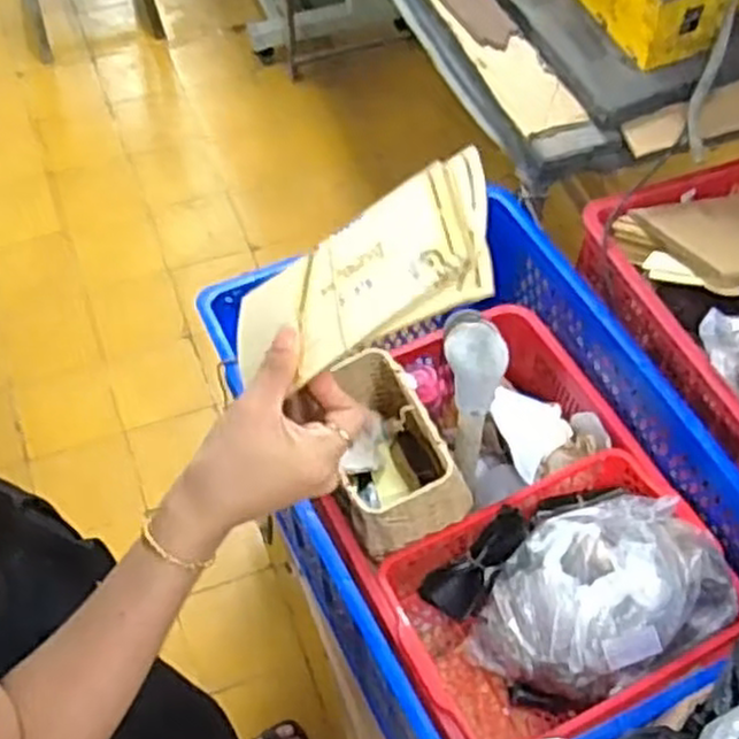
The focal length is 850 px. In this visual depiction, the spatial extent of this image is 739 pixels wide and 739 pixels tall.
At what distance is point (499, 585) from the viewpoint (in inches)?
42.54

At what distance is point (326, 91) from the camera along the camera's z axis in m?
2.27

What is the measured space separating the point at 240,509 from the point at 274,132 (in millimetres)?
1848

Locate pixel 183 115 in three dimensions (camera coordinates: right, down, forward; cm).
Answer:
(-46.2, -61.2, 226.6)

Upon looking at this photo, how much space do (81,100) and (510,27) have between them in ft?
4.40

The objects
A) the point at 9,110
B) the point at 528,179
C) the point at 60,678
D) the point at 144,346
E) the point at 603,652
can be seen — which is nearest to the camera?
the point at 60,678

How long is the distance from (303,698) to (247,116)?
1.45 metres

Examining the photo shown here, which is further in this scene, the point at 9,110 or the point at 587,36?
the point at 9,110

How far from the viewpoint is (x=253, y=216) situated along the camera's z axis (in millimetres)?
2039

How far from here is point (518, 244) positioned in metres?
1.26

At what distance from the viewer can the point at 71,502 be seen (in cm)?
174.2

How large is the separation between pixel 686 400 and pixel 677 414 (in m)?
0.07

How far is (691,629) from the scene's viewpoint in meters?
0.98

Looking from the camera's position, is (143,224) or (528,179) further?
(143,224)

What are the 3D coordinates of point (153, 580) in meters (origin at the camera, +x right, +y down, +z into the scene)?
(-0.125, 0.125, 0.482)

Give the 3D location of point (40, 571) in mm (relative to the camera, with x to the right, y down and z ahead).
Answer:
(-255, 161, 650)

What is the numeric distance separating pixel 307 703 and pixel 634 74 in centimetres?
112.0

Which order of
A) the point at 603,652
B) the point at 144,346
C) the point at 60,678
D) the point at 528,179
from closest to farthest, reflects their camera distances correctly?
the point at 60,678, the point at 603,652, the point at 528,179, the point at 144,346

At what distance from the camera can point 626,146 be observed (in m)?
1.22

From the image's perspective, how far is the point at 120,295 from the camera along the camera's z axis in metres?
1.95

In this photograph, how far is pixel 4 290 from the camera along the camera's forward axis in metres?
1.95

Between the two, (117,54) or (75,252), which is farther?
(117,54)
